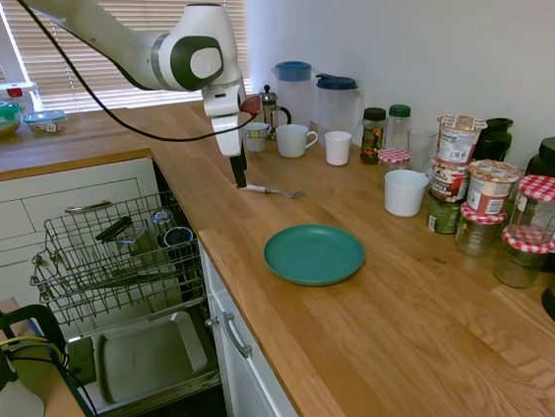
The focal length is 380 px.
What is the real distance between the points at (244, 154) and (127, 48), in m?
0.318
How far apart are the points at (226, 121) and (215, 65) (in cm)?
9.8
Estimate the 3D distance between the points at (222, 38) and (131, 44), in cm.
15.6
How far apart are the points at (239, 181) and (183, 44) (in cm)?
29.6
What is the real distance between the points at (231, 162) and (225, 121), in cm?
10.2
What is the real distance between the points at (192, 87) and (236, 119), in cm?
9.9
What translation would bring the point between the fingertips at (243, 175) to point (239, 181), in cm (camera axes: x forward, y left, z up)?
-4.7, 0.1, -2.0
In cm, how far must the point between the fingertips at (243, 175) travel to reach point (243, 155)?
5.2
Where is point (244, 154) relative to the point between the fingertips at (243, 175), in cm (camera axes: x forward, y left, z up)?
1.1, -0.1, 5.3
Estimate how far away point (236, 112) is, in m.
0.708
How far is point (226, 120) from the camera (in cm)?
71.1
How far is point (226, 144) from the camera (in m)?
0.727
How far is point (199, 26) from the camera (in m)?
0.641
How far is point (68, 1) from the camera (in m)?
0.467
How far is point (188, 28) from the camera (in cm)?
63.1
